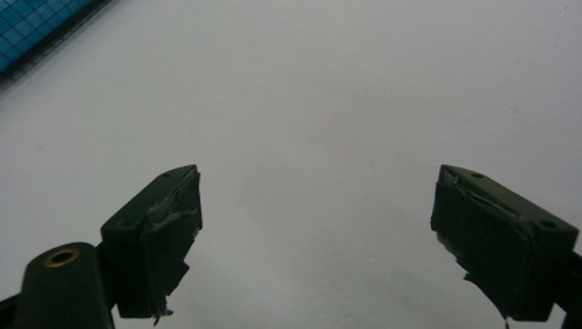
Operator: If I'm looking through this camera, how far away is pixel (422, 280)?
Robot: Roughly 5.7 in from the viewpoint.
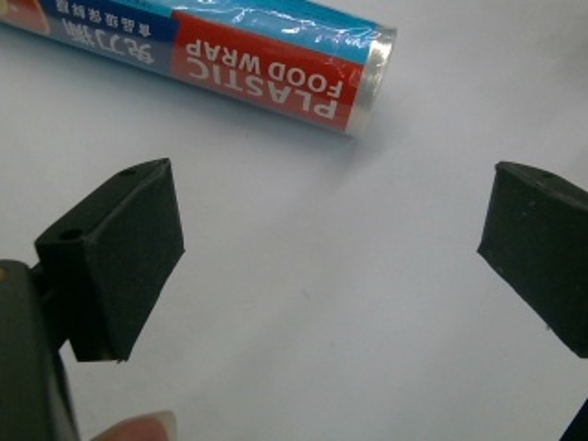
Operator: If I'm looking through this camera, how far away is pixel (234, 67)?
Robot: Roughly 7.9 in from the viewpoint.
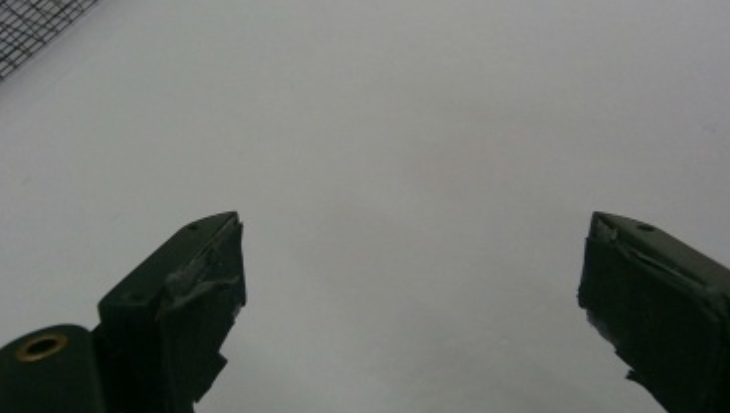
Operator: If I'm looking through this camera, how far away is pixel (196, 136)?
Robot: Roughly 9.7 in from the viewpoint.
